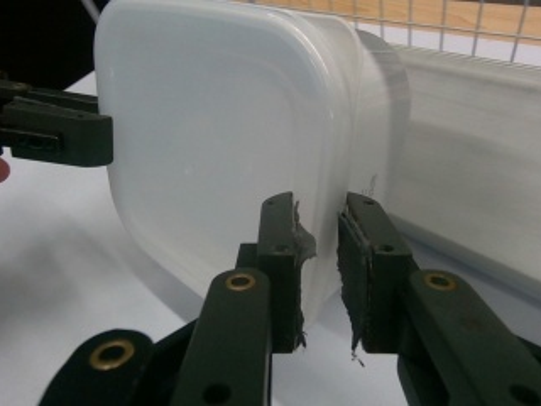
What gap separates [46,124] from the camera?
0.530ft

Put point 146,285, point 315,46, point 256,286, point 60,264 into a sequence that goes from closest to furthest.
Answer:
point 256,286, point 315,46, point 146,285, point 60,264

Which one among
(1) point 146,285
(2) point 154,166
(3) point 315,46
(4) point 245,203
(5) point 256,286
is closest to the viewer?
(5) point 256,286

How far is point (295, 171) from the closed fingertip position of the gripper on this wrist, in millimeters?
19

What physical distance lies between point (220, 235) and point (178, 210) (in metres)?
0.03

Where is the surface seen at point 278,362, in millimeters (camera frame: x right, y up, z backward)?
(4, -79, -181)

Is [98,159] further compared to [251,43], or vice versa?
[98,159]

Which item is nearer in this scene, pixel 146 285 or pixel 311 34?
pixel 311 34

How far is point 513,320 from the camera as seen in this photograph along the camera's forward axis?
0.527 ft

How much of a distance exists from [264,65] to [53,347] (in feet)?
0.71

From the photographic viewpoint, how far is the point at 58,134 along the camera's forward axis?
16.2cm

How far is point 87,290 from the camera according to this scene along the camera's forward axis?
246 mm

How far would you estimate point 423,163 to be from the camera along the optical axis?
0.696ft

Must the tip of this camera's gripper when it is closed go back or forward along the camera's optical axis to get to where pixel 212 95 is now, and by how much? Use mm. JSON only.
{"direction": "forward", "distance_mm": 23}

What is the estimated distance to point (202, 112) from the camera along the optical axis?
0.14 meters

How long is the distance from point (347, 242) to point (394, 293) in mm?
19

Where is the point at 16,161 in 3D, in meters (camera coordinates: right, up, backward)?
(-0.251, 0.041, -0.371)

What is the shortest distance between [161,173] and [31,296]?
15.7 centimetres

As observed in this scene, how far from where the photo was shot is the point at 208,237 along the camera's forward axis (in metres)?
0.17

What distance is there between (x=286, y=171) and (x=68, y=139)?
106 mm

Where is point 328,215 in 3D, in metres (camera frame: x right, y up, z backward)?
(0.017, -0.004, -0.108)

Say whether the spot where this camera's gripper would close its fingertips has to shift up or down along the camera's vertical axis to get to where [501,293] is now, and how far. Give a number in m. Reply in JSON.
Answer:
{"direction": "down", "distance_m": 0.035}

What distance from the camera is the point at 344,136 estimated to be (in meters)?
0.10

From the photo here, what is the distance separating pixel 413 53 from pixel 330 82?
0.25 metres

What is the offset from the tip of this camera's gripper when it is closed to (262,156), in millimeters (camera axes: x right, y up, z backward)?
(-16, 24, -14)

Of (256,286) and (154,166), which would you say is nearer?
(256,286)

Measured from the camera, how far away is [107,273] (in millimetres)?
251
